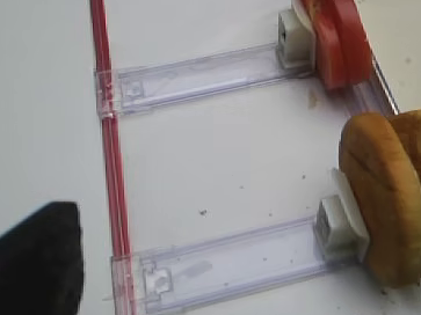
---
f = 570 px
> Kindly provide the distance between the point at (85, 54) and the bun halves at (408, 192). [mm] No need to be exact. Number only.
270
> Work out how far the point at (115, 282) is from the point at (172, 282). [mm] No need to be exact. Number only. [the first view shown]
33
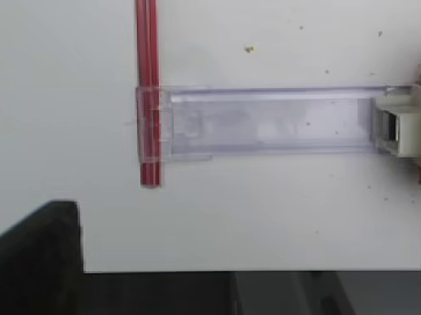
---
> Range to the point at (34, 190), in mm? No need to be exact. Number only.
306
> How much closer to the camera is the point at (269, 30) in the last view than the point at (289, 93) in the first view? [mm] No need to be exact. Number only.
110
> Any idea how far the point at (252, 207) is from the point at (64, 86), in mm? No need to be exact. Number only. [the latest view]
115
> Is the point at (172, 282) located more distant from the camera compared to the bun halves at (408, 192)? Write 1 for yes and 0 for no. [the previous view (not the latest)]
1
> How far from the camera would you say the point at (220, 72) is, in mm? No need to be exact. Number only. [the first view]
406
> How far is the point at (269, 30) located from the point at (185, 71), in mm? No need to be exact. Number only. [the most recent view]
47
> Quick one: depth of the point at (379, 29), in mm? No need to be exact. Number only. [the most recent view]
278
